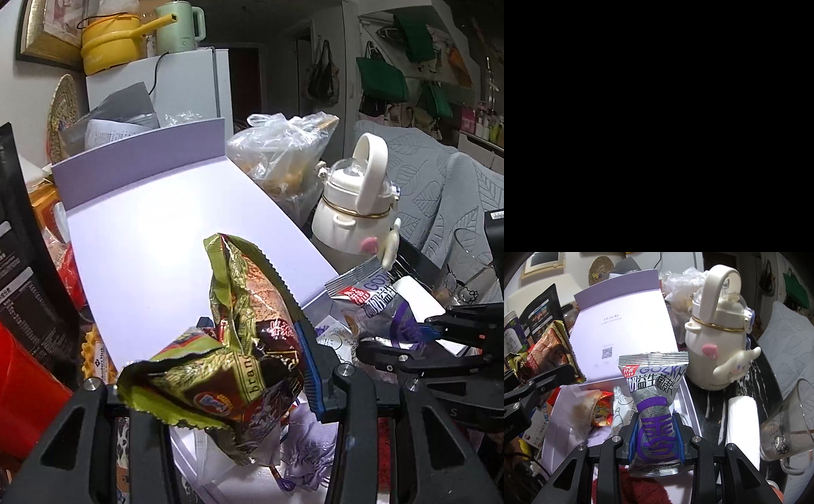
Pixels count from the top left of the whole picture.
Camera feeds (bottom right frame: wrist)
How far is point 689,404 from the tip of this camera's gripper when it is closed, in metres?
0.041

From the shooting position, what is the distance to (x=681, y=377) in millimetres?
100

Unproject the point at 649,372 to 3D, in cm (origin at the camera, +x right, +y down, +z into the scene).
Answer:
(-0.6, -0.9, 9.1)

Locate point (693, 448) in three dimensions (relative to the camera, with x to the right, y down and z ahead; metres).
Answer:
(0.025, 0.044, 0.071)

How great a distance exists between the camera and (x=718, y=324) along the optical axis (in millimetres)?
112

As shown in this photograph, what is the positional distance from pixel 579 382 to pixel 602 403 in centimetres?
6.9

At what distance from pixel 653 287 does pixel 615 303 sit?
10.0 cm

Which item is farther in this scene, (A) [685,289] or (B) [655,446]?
(A) [685,289]

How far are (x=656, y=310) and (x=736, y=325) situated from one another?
0.152 metres

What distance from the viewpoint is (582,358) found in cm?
18.6

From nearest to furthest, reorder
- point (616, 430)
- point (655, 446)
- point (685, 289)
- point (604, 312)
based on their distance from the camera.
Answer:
point (655, 446), point (616, 430), point (685, 289), point (604, 312)

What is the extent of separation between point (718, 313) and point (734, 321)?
0.023 metres

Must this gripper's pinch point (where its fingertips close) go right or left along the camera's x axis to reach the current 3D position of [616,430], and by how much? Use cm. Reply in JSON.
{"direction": "left", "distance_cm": 4.7}

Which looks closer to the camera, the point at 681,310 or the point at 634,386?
the point at 634,386

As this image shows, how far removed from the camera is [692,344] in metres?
0.150

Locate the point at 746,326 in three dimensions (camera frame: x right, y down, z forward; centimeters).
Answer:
(10.8, -6.9, 10.0)

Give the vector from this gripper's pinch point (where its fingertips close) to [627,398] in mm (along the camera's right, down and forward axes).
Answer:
(-35, -19, 8)

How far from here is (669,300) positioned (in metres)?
0.207

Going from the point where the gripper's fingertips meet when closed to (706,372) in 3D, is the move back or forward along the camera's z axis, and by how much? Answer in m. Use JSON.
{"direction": "forward", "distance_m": 0.028}

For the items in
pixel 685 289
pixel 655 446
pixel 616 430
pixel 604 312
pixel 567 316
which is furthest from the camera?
pixel 567 316

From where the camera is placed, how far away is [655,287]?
0.725 feet

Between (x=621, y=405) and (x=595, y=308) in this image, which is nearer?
(x=621, y=405)

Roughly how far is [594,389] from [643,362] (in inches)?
4.93

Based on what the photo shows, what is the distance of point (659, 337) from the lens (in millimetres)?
180

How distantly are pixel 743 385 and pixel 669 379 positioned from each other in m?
0.198

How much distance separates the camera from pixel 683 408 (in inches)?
6.24

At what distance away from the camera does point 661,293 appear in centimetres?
21.7
